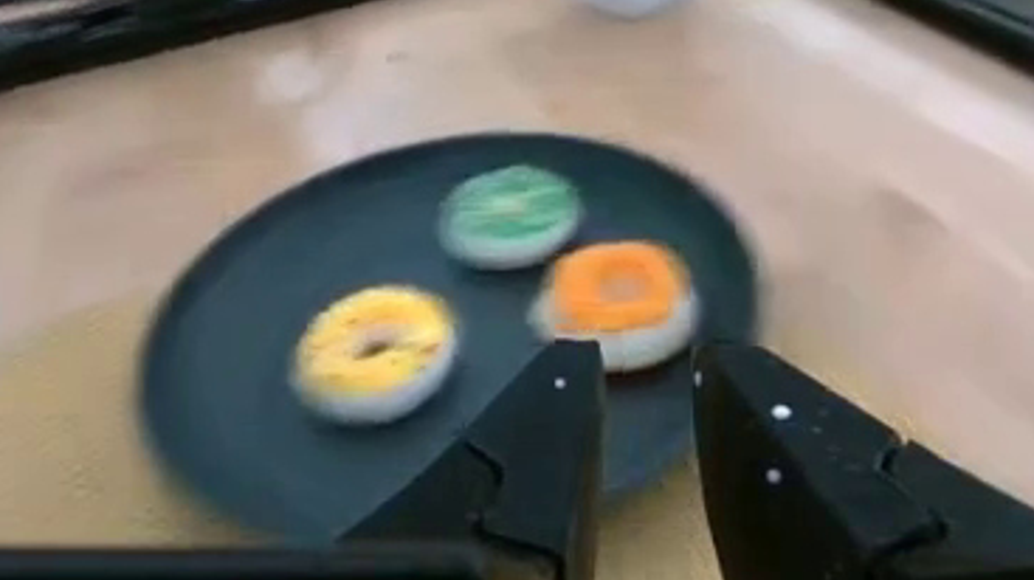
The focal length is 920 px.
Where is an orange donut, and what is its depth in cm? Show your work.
Pixel: (621, 285)
Opposite edges: (547, 295), (690, 277)
Span in the image = sqrt((690 - 547)^2 + (295 - 277)^2) = 144 px
True span ≈ 4.5 cm
Depth = focal length * true span / span in the image = 920 * 4.5 / 144 = 28.8 cm
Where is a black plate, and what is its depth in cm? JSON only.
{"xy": [294, 471], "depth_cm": 25.7}
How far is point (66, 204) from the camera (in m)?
0.41
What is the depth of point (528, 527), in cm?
6.0
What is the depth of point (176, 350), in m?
0.29
